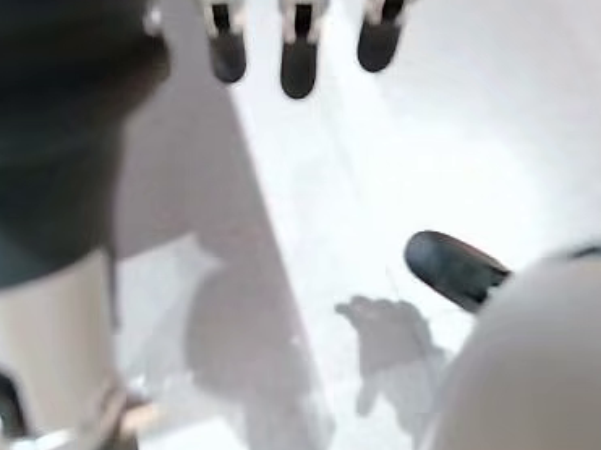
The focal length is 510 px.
From this vantage point, how far off is pixel [506, 434]? Reply in plain English.
The distance from the camera to pixel [506, 434] is 151 mm.

distance from camera to pixel [29, 246]? Reply in plain English.
From the lens, pixel [29, 246] is about 65 mm away.

Ranking pixel [305, 235] and pixel [38, 353] by distance from the camera, which comes out farther? Reply in plain English.
Of pixel [305, 235] and pixel [38, 353], the one sitting further away is pixel [305, 235].

how far away is pixel [420, 182] from the camera in this shot
Reply in plain English.
Pixel [420, 182] lies at roughly 649 mm from the camera.

Give the depth of pixel [73, 416] relative to the camera. Reply in plain English.
In this image, the depth of pixel [73, 416] is roughly 87 mm.

What's the spatial distance between pixel [29, 246] and pixel [420, 182]? Reply in plain English.
The straight-line distance between pixel [29, 246] and pixel [420, 182] is 614 mm.

From the camera, how far is pixel [23, 389]? Reply in plain English.
The estimated depth of pixel [23, 389] from the camera is 78 mm.

what's the real distance pixel [506, 434] to pixel [23, 389]
Reply in plain English.
As the crow flies, pixel [506, 434] to pixel [23, 389] is 126 mm.

